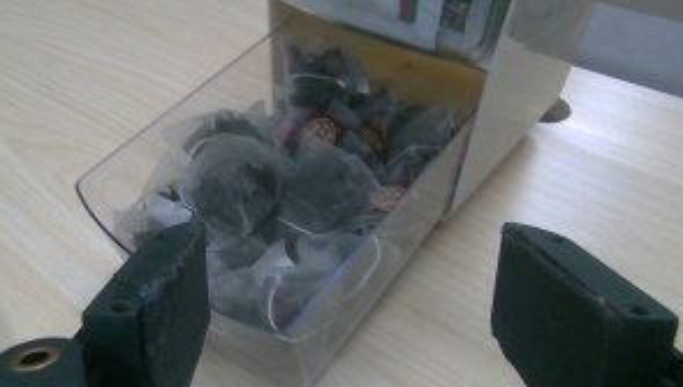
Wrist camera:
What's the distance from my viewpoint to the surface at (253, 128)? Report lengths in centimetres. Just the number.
24.7
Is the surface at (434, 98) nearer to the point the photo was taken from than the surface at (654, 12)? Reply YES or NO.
YES
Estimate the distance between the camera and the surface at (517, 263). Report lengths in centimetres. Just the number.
9.4
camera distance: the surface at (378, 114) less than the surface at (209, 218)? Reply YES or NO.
NO
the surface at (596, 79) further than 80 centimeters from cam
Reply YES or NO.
NO
